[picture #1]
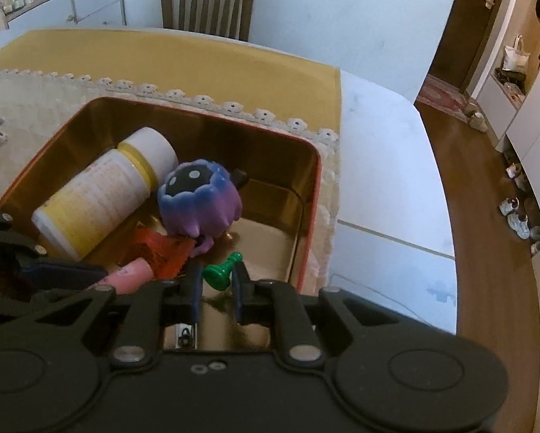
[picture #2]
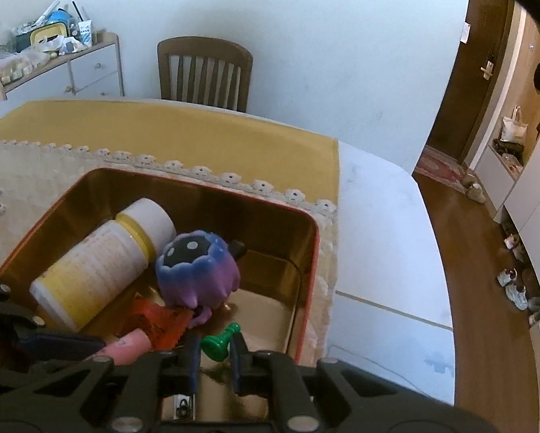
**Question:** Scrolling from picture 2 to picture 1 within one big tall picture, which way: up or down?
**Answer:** Down.

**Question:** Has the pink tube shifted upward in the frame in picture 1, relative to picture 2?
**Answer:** Yes.

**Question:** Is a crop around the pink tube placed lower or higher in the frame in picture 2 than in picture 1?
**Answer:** Lower.

